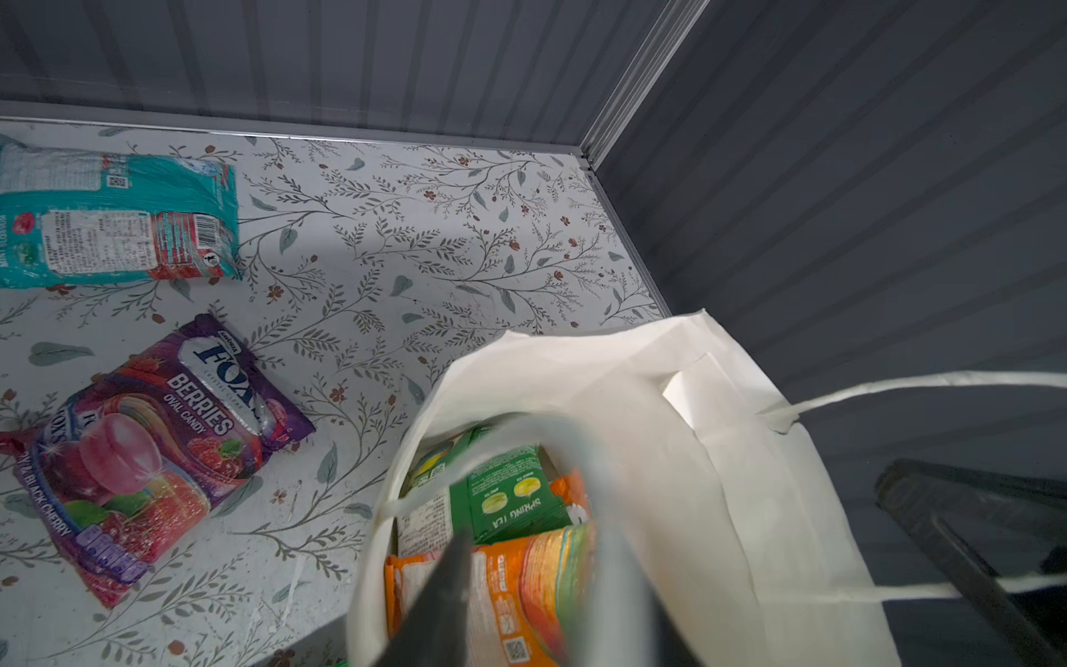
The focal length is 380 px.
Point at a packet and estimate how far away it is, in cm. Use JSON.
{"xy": [157, 441], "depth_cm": 25.5}
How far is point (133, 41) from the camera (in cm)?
35.3
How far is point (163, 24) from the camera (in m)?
0.352
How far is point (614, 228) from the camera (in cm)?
64.9
